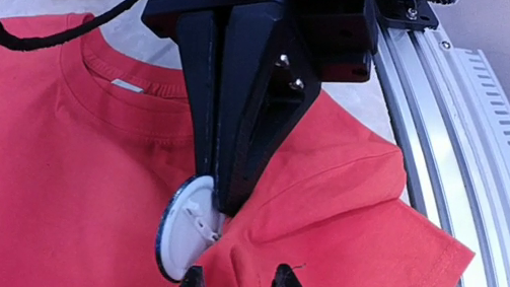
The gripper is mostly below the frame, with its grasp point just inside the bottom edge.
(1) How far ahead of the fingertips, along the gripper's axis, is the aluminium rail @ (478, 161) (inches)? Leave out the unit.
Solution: 4.8
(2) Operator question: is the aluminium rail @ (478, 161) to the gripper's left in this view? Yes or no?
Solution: no
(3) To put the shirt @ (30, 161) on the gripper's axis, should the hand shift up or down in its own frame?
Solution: down
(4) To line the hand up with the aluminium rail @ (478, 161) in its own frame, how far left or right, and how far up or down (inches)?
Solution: 7.4 to the right and 2.2 down
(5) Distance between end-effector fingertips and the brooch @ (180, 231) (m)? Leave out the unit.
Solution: 0.028
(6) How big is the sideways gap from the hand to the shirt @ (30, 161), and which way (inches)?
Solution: 5.5 to the left
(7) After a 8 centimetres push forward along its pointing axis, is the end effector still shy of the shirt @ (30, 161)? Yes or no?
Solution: yes
